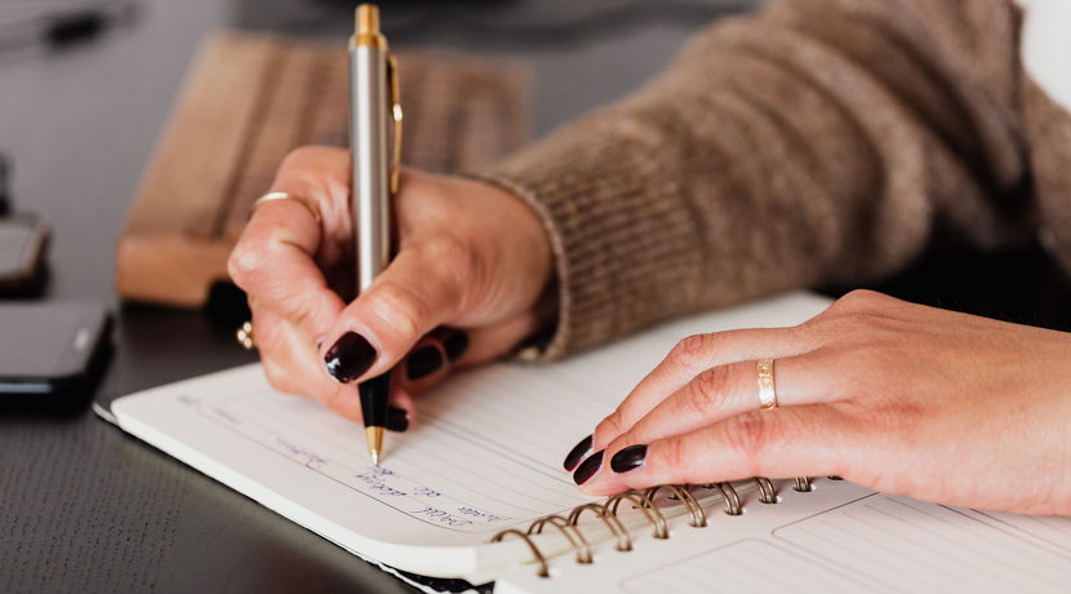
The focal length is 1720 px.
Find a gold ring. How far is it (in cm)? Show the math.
Pixel: (287, 196)
Edges: (254, 200), (319, 208)
Apparent span = sqrt((319 - 254)^2 + (208 - 200)^2) = 65 px
Real span ≈ 1.8 cm
Depth = focal length * real span / apparent span = 1720 * 1.8 / 65 = 47.6 cm
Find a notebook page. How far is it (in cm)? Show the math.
Pixel: (427, 465)
Edges: (128, 429), (825, 305)
Apparent span = sqrt((825 - 128)^2 + (429 - 305)^2) = 708 px
Real span ≈ 19.0 cm
Depth = focal length * real span / apparent span = 1720 * 19.0 / 708 = 46.2 cm
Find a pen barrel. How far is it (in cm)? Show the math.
Pixel: (370, 162)
Edges: (368, 45), (370, 283)
Apparent span = sqrt((370 - 368)^2 + (283 - 45)^2) = 238 px
Real span ≈ 6.6 cm
Depth = focal length * real span / apparent span = 1720 * 6.6 / 238 = 47.7 cm
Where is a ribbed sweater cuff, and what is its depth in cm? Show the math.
Pixel: (605, 230)
Edges: (569, 129), (639, 326)
Apparent span = sqrt((639 - 569)^2 + (326 - 129)^2) = 209 px
Real span ≈ 6.7 cm
Depth = focal length * real span / apparent span = 1720 * 6.7 / 209 = 55.1 cm
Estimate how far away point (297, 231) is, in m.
0.48
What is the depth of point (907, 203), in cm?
63.1
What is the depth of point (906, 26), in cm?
65.5
